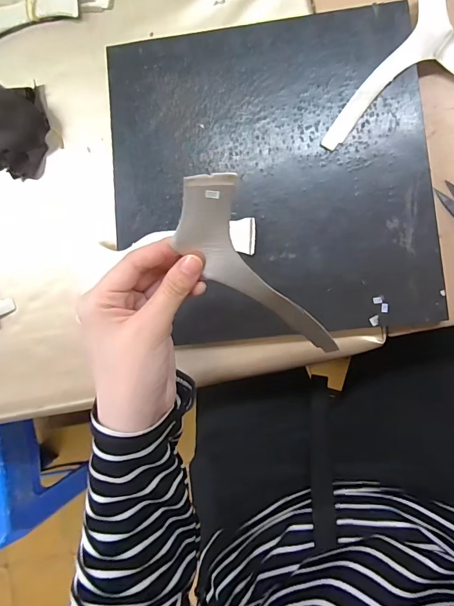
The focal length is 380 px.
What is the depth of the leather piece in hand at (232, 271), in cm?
26.5
